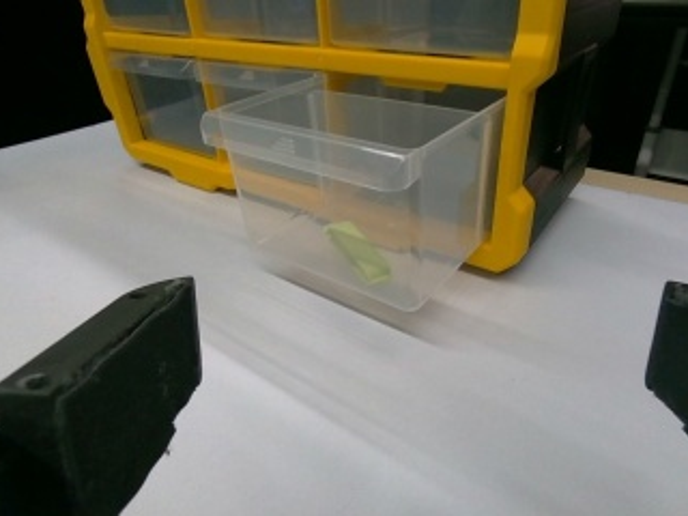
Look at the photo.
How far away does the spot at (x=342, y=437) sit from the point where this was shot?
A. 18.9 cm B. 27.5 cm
A
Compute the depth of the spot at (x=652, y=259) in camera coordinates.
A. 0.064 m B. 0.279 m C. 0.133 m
B
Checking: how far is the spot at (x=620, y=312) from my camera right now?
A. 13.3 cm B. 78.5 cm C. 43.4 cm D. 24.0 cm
D
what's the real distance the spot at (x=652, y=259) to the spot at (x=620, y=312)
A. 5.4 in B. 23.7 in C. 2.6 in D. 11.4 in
C
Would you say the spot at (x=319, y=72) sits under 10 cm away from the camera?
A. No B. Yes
A
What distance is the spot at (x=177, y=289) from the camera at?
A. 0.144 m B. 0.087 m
B
